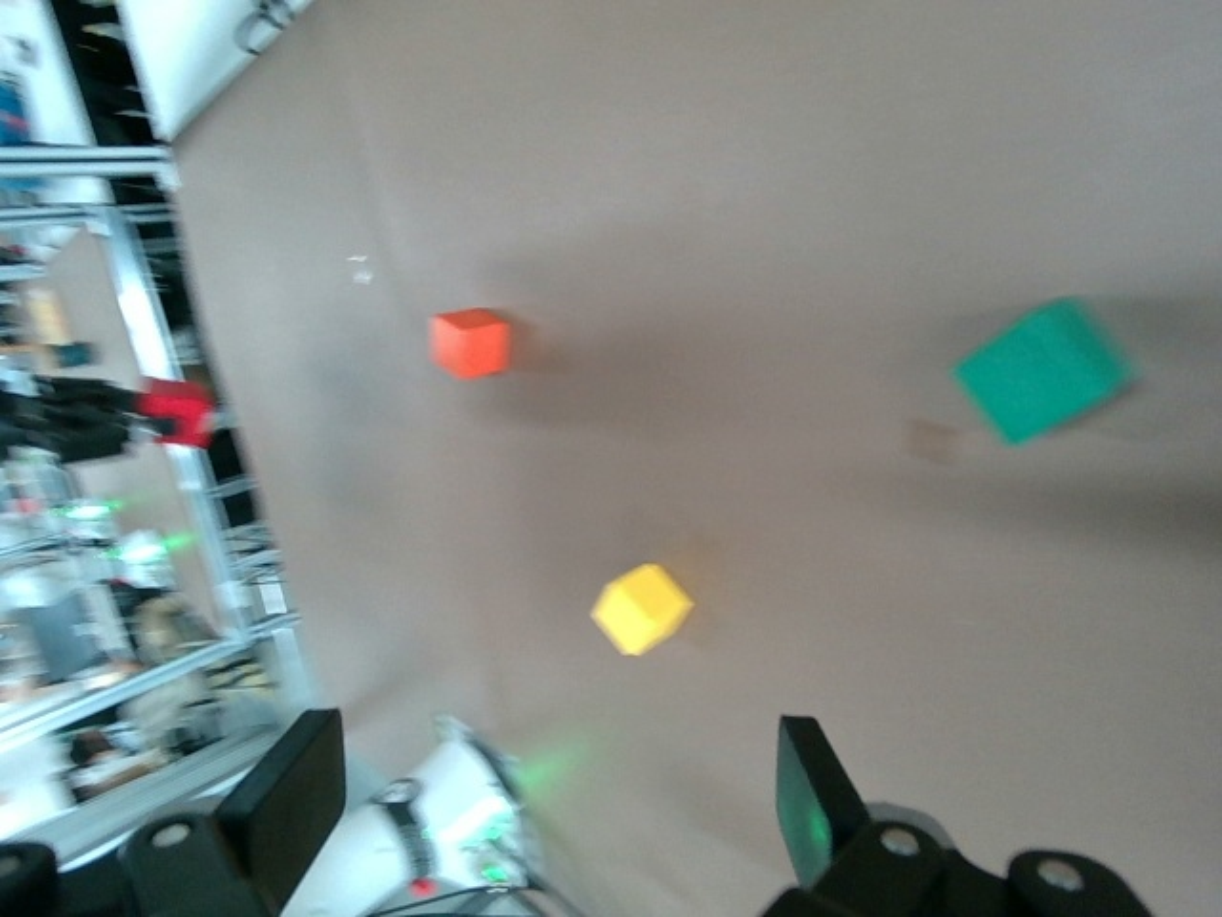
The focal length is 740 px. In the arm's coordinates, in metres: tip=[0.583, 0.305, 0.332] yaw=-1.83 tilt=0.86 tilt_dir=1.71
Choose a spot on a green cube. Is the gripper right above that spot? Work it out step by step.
Green cube: pixel (1041, 373)
Where the gripper would land: (1035, 416)
Error right in the image ≈ -0.002 m
Error up in the image ≈ 0.021 m
Image right, in the arm's axes = (cos(yaw), sin(yaw)) = (cos(-1.83), sin(-1.83)) = (-0.256, -0.967)
Image up, in the arm's axes = (-sin(yaw), cos(yaw)) = (0.967, -0.256)
Move = error right * image right + error up * image up = -0.002 * (-0.256, -0.967) + 0.021 * (0.967, -0.256) = (0.021, -0.003) m
Target = tip + move = (0.583, 0.305) + (0.021, -0.003) = (0.604, 0.302) m
Distance to move = sqrt(0.021^2 + (-0.003)^2) = 0.021 m
Lined up (within 0.02 m)? 0.021 >= 0.02, so no
